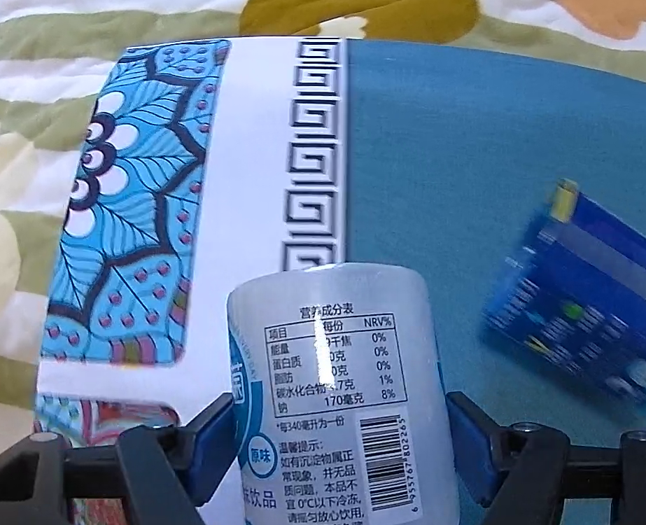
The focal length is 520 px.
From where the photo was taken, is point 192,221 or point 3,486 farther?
point 192,221

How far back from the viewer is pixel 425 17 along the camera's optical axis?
0.503 meters

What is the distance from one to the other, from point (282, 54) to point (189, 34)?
0.309 meters

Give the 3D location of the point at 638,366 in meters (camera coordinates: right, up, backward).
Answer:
(0.110, -0.035, -0.155)

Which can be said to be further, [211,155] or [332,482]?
[211,155]

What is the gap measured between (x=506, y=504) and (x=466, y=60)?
0.837ft

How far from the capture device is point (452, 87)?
0.260m

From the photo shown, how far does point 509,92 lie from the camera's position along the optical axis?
26.1 centimetres

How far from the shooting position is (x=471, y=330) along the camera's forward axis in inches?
8.31

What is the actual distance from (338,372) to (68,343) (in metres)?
0.145

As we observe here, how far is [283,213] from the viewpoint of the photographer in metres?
0.230

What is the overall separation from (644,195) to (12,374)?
0.514 metres

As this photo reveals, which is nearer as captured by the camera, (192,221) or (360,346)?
(360,346)

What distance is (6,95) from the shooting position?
49.6 cm

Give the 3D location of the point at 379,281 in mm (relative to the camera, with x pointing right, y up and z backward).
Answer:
(13, -5, -123)

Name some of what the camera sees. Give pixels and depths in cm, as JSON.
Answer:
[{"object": "white cup", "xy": [337, 395], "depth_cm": 11.4}]

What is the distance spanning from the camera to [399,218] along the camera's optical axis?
22.9 cm

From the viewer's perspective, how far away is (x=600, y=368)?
16.6cm
